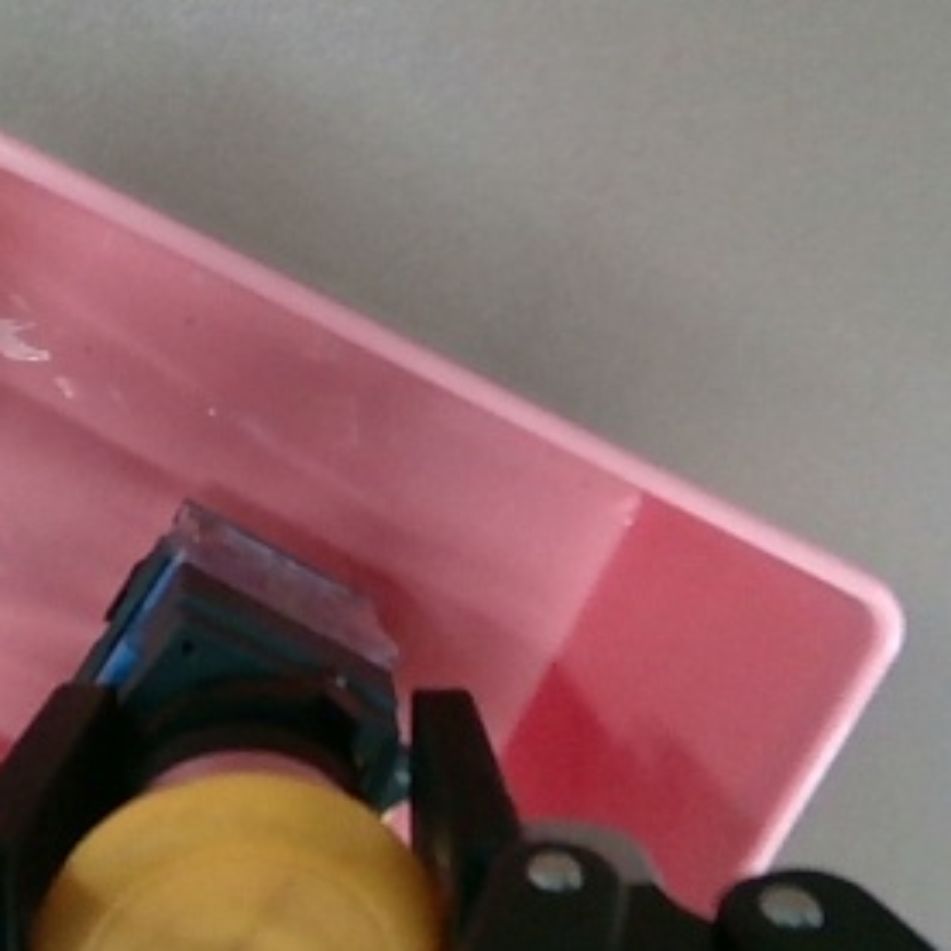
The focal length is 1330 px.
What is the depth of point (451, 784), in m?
0.14
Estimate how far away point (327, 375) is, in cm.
22.5
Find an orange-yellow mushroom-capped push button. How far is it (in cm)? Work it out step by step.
Location: (238, 932)
Opposite edges: (36, 937), (437, 937)
Apparent size = 437 - 36 = 401 px
Real size ≈ 3.7 cm
Distance = focal length * real size / apparent size = 1330 * 3.7 / 401 = 12.3 cm
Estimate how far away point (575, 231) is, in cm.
22.8
